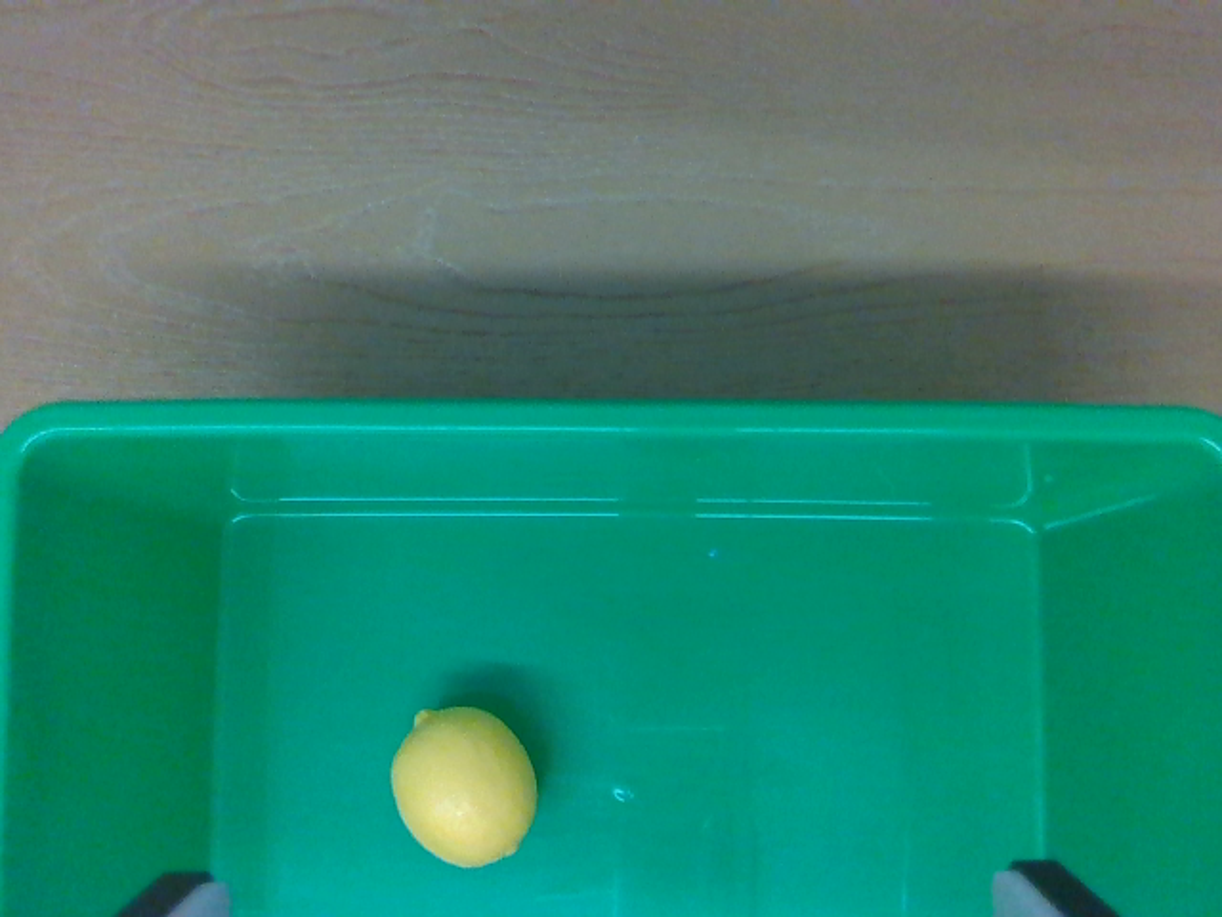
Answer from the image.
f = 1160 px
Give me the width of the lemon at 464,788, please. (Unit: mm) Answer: Looks like 55 mm.
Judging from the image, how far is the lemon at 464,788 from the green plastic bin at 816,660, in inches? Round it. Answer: Looks like 6 in.
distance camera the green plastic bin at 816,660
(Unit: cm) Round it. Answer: The camera is 49 cm from the green plastic bin at 816,660.
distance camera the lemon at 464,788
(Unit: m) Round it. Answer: The camera is 0.44 m from the lemon at 464,788.
